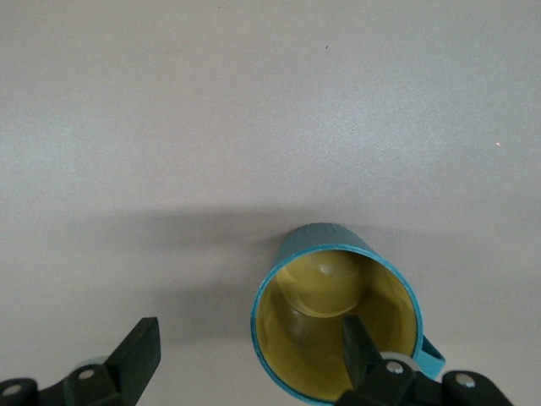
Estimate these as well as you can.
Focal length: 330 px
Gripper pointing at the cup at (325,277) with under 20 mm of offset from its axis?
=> Nope.
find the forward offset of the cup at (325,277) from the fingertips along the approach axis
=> ~8.2 cm.
